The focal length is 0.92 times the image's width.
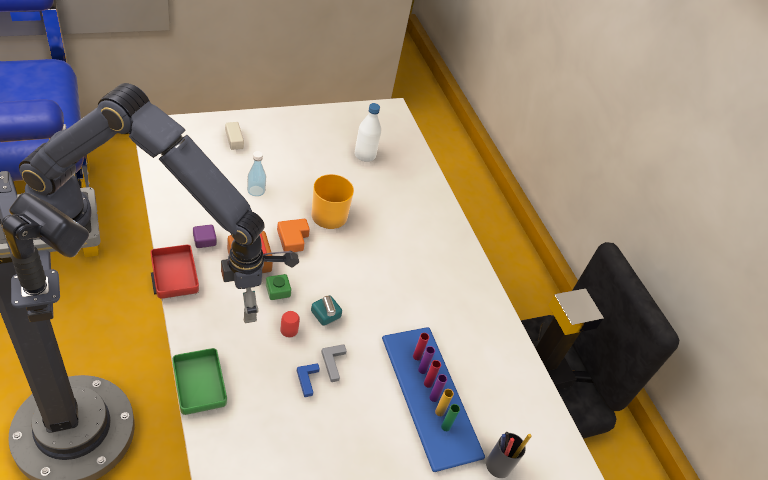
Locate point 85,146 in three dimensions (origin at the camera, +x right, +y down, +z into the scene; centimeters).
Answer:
(-54.2, -17.0, 129.3)

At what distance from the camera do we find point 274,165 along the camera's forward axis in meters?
2.104

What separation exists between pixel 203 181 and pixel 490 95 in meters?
2.381

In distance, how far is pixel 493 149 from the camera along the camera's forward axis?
11.182 ft

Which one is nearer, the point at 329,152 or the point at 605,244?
the point at 329,152

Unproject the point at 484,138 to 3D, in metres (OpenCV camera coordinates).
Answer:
(0.487, -0.492, 3.452)

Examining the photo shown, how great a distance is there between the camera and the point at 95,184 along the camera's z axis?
294.7 centimetres

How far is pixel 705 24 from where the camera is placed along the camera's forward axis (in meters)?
2.142

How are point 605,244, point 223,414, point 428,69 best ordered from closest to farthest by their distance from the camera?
point 223,414 → point 605,244 → point 428,69

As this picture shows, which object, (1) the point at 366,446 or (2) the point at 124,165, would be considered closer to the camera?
(1) the point at 366,446

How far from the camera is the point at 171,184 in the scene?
6.514 ft

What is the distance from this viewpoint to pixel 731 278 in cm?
217.9

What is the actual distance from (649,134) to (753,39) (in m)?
0.500

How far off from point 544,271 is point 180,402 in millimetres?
1901

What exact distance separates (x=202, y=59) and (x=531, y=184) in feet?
4.974

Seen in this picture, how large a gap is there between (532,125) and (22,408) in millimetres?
2234

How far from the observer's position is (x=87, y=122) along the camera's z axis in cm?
124.8

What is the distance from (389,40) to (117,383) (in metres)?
1.842

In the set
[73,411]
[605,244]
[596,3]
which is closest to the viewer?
[73,411]

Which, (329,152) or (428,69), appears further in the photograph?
(428,69)

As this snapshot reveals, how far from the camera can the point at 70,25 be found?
8.689 ft

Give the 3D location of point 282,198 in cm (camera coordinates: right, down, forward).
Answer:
(-28.8, -11.8, 202.2)

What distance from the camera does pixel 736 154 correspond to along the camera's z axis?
2099mm
